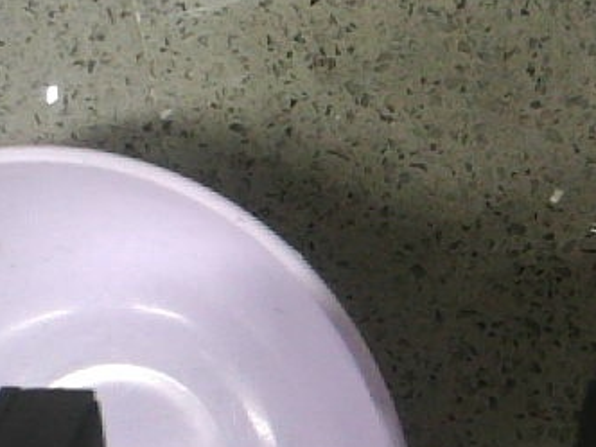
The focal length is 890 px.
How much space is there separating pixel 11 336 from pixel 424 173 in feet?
0.326

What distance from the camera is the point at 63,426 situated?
101 millimetres

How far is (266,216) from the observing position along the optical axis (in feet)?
0.697

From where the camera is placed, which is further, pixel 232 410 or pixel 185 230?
pixel 232 410

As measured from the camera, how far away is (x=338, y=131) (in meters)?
0.213

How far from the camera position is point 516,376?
20.2 cm

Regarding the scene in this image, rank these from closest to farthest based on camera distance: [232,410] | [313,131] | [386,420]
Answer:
[386,420]
[232,410]
[313,131]

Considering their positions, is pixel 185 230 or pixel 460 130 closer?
pixel 185 230

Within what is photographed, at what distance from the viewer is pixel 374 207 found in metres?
0.210

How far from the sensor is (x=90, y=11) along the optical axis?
22.4 cm

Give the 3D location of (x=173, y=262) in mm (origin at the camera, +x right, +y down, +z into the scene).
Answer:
(-25, 8, 181)

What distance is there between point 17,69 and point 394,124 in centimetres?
9.4

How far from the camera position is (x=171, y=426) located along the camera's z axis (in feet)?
0.643

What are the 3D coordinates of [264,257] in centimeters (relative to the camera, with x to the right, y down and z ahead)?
(-0.6, 0.6, 15.7)

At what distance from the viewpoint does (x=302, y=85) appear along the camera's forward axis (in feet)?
0.709

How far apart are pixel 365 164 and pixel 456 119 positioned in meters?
0.024

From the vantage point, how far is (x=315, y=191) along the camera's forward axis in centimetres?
21.2

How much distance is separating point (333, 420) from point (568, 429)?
6.3cm

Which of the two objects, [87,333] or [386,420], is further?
[87,333]

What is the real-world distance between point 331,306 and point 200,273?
0.037 meters

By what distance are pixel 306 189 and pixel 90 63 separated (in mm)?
63

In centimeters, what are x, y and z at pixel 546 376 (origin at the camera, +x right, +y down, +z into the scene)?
(5.7, 3.5, 20.2)

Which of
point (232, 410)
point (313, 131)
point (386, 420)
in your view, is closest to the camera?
point (386, 420)
